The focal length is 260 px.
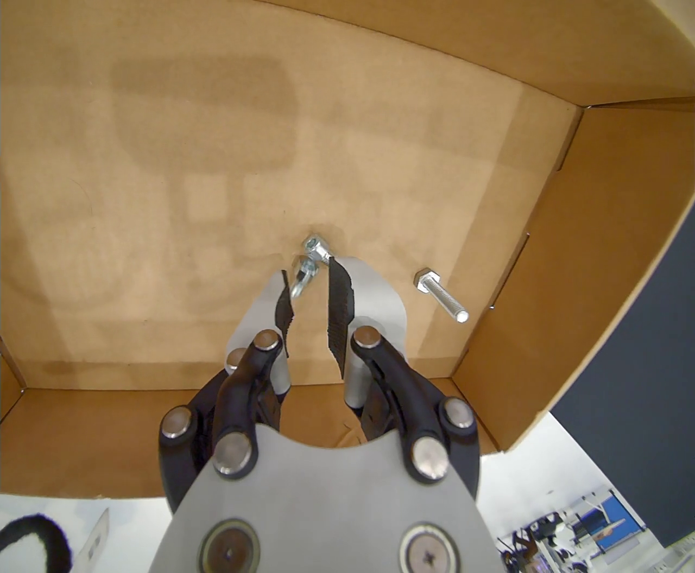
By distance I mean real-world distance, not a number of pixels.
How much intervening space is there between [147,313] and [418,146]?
16.5cm

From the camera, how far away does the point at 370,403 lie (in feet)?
0.28

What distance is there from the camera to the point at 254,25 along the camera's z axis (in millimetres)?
91

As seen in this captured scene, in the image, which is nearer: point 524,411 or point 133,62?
point 133,62

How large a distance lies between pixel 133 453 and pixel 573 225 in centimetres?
26.3

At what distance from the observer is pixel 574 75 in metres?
0.10

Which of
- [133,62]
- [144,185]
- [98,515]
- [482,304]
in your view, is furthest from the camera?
[98,515]

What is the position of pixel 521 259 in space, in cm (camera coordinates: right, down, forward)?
(12.1, -1.1, 15.8)

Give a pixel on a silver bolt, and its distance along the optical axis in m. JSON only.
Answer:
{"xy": [301, 281], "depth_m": 0.142}

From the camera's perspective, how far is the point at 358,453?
0.188 ft

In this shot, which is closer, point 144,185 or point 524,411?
point 144,185

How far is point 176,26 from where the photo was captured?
88 millimetres

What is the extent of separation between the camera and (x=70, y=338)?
140mm

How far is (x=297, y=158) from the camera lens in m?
0.12

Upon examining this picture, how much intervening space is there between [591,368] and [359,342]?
965 millimetres

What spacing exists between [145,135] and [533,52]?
0.16 metres

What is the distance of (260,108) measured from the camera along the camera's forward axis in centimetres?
10.5

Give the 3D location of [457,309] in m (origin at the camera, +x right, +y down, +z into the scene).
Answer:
(0.064, 0.017, 0.129)
